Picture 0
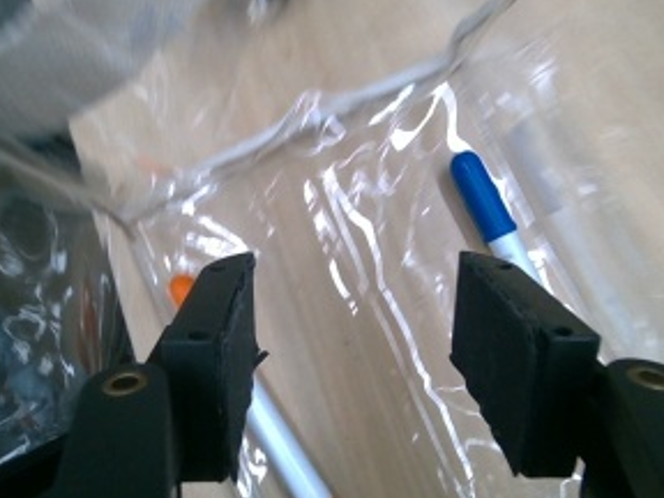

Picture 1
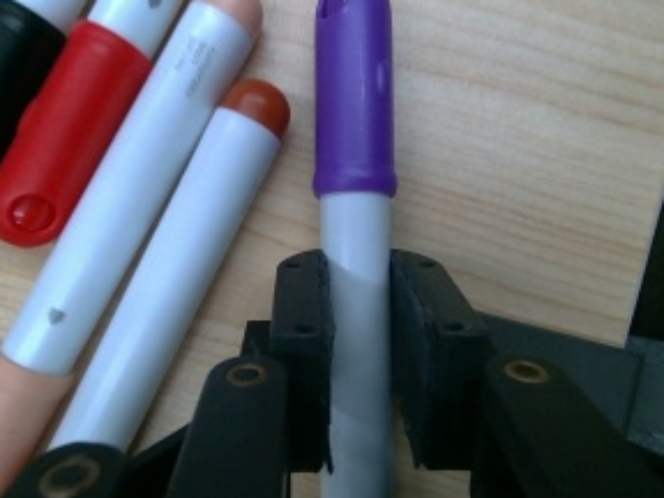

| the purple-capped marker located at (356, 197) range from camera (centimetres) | 8.4 |
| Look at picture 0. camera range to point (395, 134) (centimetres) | 26.7 |
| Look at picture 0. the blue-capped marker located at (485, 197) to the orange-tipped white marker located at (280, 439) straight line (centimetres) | 15.2 |
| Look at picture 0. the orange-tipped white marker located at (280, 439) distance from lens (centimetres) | 22.7 |
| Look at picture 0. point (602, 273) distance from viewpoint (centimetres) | 25.7 |
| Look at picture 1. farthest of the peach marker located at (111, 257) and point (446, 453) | peach marker located at (111, 257) |
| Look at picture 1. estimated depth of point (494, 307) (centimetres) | 11.4 |
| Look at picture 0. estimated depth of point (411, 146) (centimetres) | 26.6 |
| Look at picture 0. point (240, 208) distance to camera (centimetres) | 25.8 |
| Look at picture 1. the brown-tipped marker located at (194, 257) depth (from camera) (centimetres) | 10.1 |
